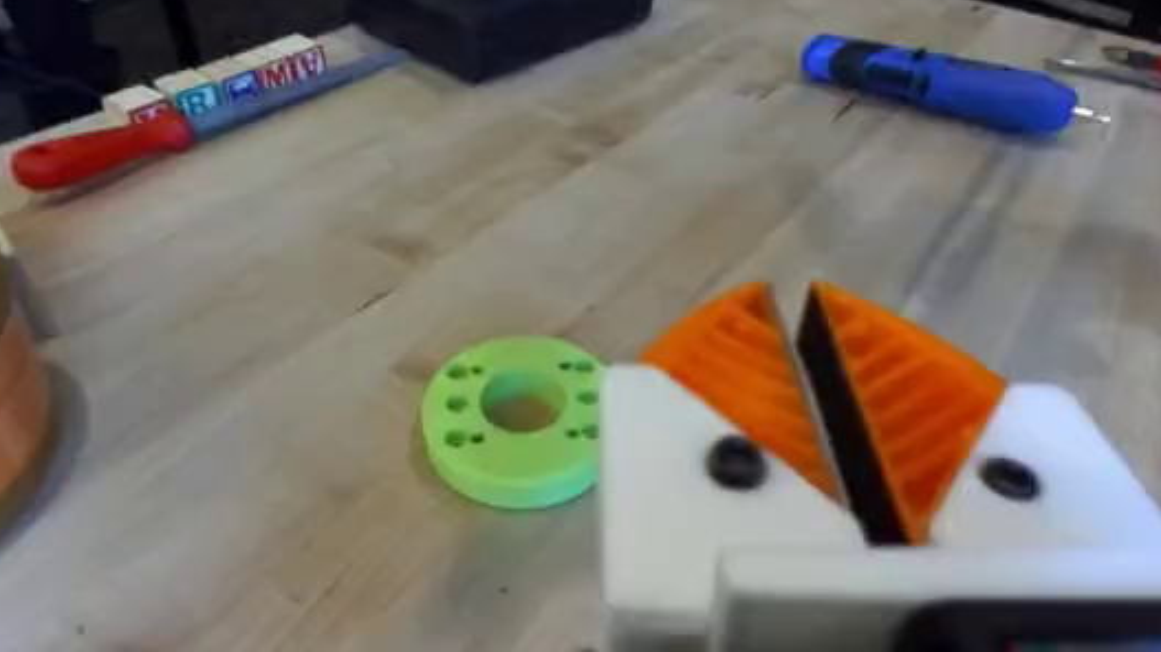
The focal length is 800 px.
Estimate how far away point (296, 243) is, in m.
0.472
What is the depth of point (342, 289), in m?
0.439
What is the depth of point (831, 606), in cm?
8.5
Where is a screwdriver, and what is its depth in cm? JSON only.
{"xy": [941, 84], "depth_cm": 61.7}
